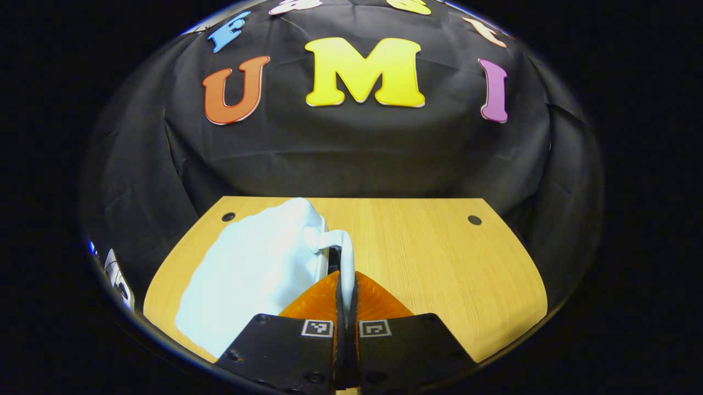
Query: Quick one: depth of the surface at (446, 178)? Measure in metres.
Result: approx. 0.541m
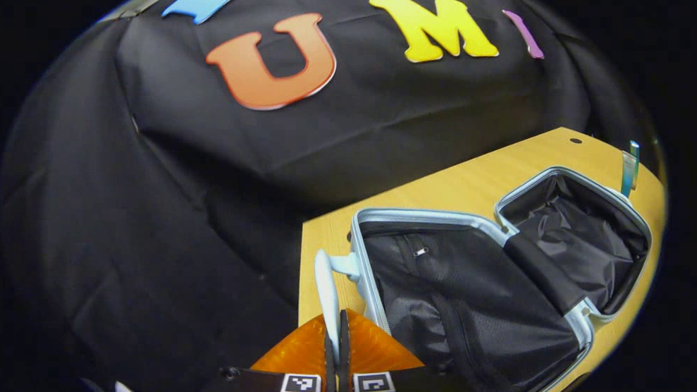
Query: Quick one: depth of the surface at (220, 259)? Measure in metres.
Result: approx. 0.478m
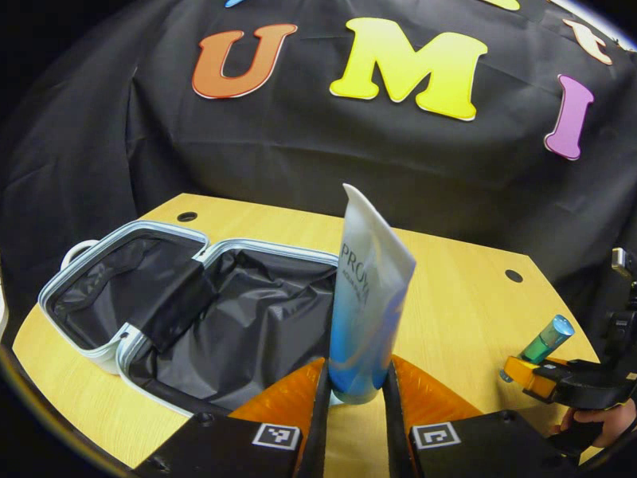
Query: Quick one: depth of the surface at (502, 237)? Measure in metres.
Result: approx. 0.579m
